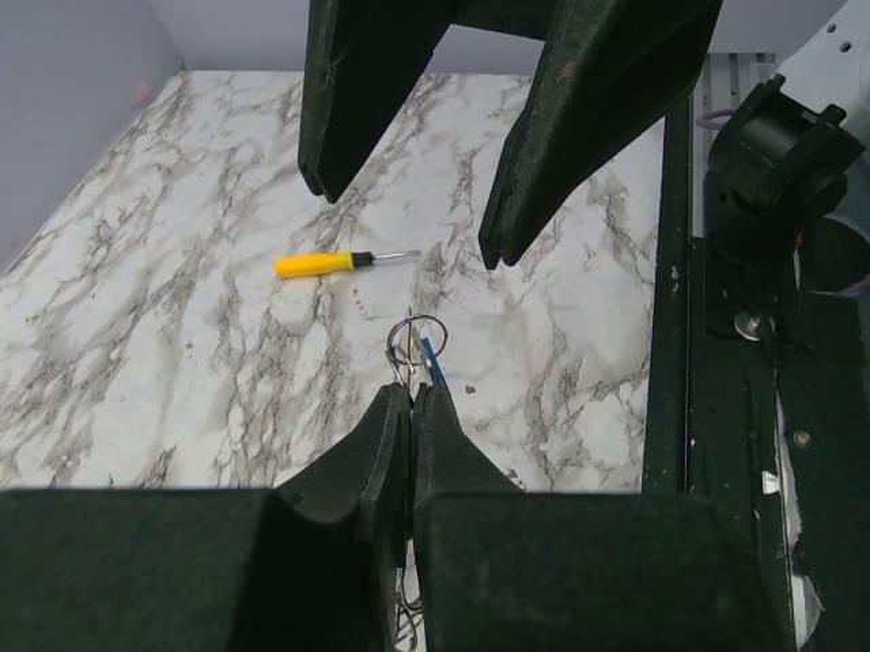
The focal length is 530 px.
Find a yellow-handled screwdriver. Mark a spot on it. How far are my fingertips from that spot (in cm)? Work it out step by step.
Where the fingertips would meet: pixel (415, 400), depth ~ 14.9 cm
Yellow-handled screwdriver: pixel (318, 264), depth ~ 52.5 cm
Forward = object depth - fingertip depth = 52.5 - 14.9 = 37.6 cm
Right of the fingertips ~ -11.2 cm
Down from the fingertips ~ -8.6 cm
Straight-line distance = sqrt(forward**2 + right**2 + down**2) = sqrt(37.6**2 + (-11.2)**2 + (-8.6)**2) = 40.2 cm
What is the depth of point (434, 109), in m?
0.665
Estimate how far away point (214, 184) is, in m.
0.643
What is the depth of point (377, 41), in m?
0.136
